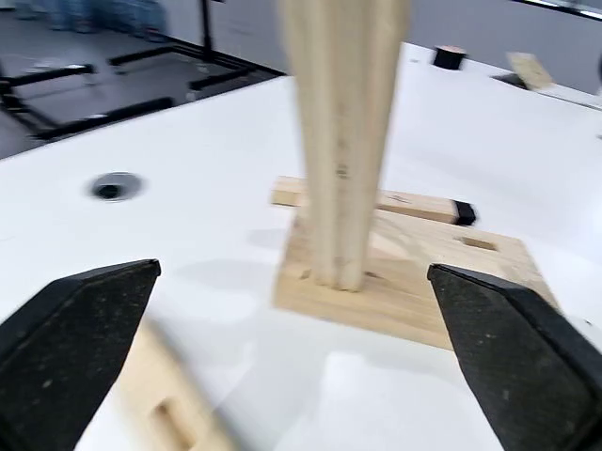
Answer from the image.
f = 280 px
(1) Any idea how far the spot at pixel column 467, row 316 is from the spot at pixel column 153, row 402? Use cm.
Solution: 16.6 centimetres
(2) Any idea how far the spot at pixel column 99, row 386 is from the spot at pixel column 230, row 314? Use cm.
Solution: 15.4 centimetres
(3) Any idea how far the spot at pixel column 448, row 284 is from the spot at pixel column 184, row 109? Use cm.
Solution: 52.1 centimetres
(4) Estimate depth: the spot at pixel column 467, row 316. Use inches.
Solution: 3.1 inches
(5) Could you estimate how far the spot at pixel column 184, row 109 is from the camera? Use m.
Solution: 0.482 metres
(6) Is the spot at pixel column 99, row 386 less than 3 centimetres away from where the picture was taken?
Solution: No
